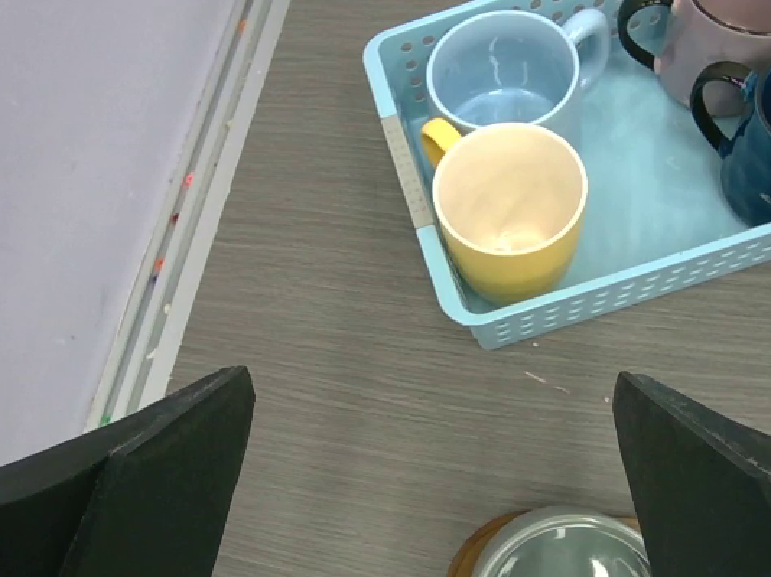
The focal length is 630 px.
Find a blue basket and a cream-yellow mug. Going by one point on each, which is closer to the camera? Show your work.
Blue basket: pixel (664, 237), depth ~ 41.0 cm
Cream-yellow mug: pixel (511, 172), depth ~ 33.9 cm
Comparison: 33.9 < 41.0
Answer: cream-yellow mug
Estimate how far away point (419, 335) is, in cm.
41.4
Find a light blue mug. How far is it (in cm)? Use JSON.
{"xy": [507, 74], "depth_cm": 41.4}
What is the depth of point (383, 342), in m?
0.416
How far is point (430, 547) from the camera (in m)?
0.368
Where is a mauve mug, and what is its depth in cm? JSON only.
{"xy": [750, 3], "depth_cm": 36.4}
